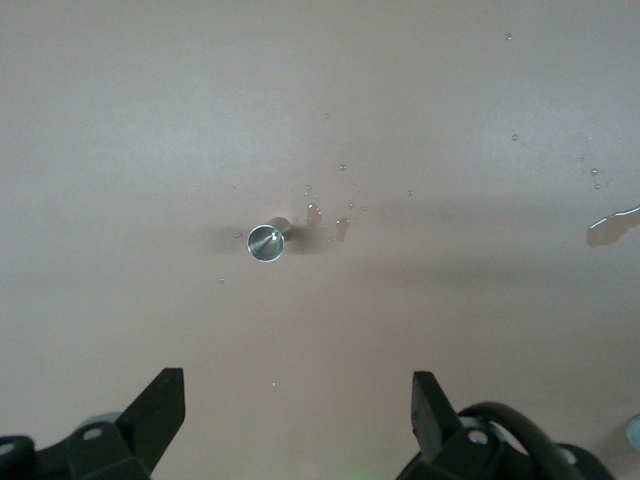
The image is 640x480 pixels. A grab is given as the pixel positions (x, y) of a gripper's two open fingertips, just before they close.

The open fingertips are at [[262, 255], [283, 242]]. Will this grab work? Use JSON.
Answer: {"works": false, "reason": "too_narrow"}

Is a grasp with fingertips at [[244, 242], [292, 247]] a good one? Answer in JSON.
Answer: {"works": true}

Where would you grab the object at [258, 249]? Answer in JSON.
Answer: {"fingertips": [[249, 223], [287, 256]]}

